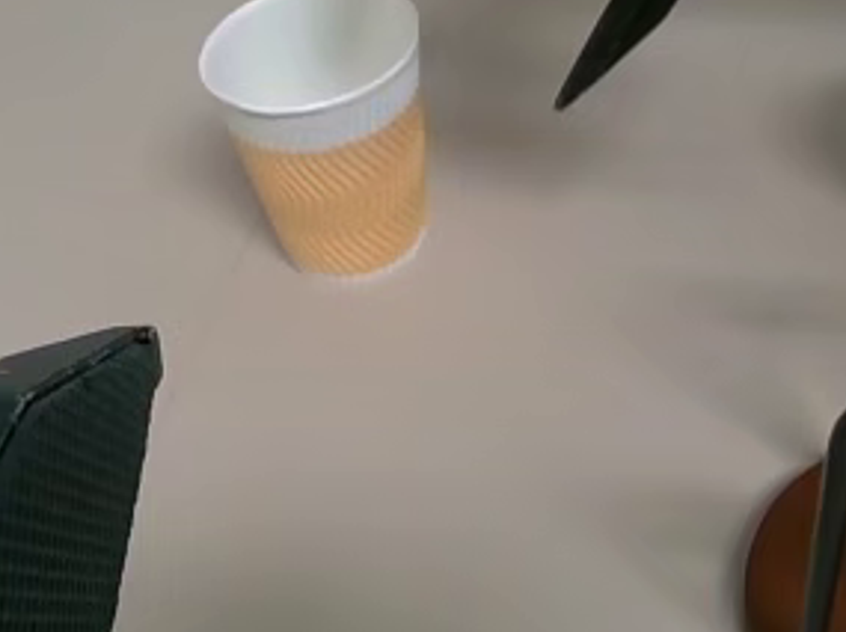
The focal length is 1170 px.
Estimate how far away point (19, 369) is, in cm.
8.7
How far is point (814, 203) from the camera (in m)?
0.403
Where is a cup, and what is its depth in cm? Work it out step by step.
Position in the image: (310, 66)
Endpoints: (232, 137), (424, 123)
Size in pixels = √((424 − 232)² + (137 − 123)²) = 193 px
Physical size ≈ 6.5 cm
Distance from the camera = focal length × physical size ÷ size in pixels = 1170 × 6.5 ÷ 193 = 39.4 cm
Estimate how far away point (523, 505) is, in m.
0.339
